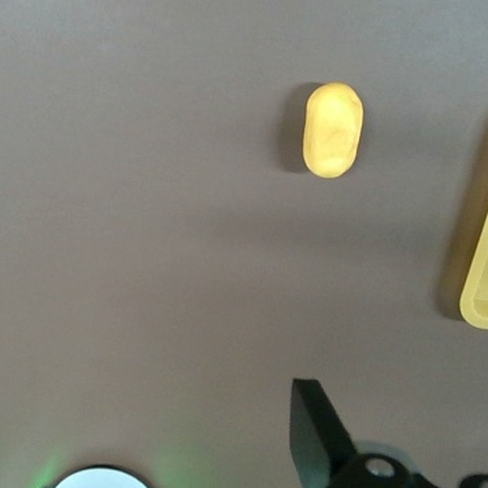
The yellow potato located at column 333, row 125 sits 40.0cm from the gripper's fingertips.
